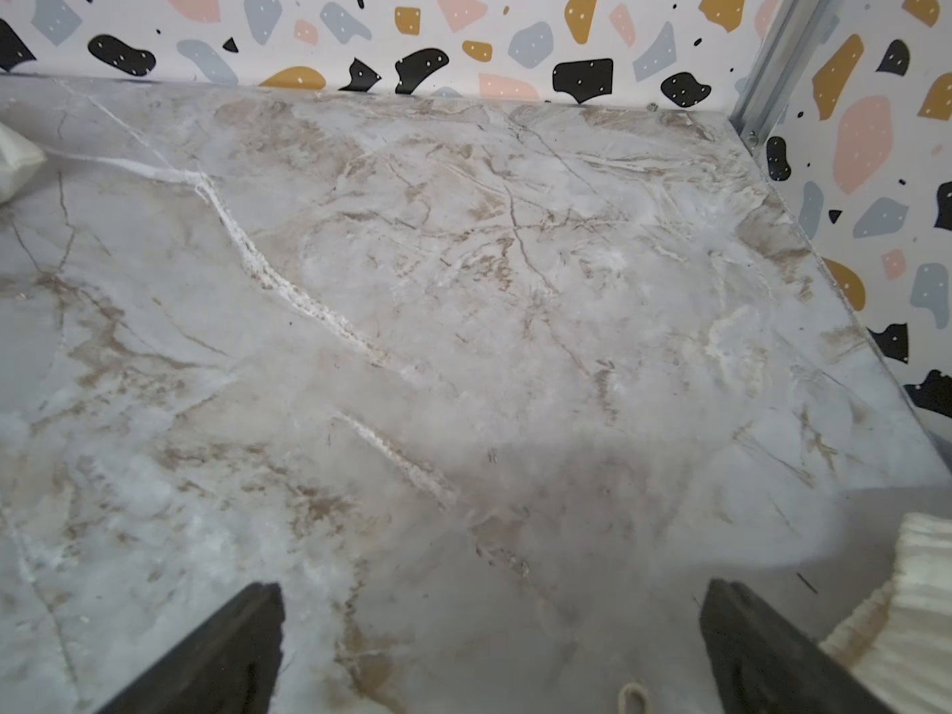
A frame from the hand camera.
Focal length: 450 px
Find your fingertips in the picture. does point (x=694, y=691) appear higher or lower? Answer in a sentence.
In the picture, point (x=694, y=691) appears lower than the fingertips.
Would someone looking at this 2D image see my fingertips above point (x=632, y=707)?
Yes.
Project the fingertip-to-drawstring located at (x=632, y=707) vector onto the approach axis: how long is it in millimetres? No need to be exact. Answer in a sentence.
Looking down the gripper's axis, the fingertips are behind the drawstring located at (x=632, y=707) by 26 millimeters.
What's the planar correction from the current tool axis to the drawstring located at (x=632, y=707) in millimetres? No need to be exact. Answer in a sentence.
In the wrist camera view, aligning the jaws with the drawstring located at (x=632, y=707) takes a move of 46 millimeters right and 87 millimeters down.
